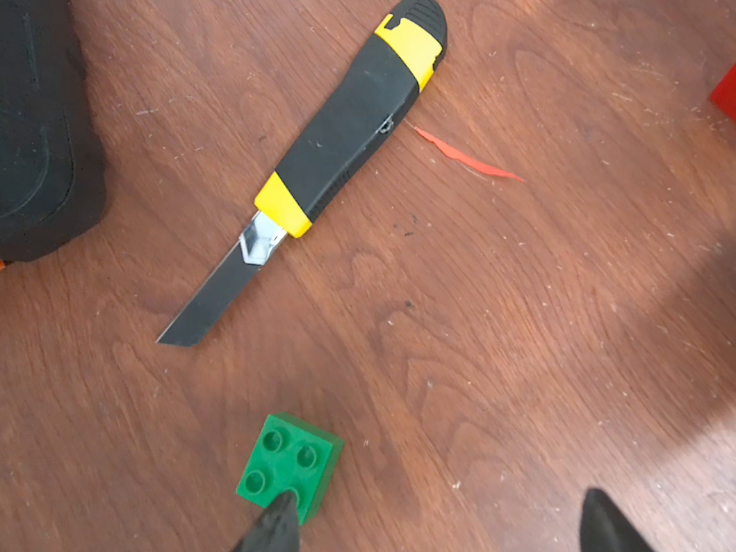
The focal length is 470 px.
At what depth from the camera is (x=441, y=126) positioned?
0.802 feet

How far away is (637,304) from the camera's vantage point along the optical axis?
8.09 inches

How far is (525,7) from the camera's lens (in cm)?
24.9

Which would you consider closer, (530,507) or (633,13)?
(530,507)

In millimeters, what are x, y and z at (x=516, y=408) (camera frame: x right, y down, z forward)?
(68, 56, 210)

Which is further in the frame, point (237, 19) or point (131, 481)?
point (237, 19)

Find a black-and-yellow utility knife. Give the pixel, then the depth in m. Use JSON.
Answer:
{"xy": [350, 128], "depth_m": 0.238}

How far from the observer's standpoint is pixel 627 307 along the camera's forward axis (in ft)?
0.677

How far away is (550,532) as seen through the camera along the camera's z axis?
19.7cm

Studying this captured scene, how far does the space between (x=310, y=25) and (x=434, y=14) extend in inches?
3.02

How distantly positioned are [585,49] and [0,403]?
345 millimetres

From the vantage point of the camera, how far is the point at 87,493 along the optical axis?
24.7 cm

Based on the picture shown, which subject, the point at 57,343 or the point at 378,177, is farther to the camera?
the point at 57,343

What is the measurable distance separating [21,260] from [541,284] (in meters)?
0.259

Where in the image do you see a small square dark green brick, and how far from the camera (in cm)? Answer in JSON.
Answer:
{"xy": [289, 466], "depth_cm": 20.7}

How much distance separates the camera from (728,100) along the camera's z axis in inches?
8.01

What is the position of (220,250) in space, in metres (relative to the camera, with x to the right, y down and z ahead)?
(-0.073, -0.013, 0.257)

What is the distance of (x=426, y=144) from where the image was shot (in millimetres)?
244

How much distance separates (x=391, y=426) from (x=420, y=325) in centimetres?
4.4
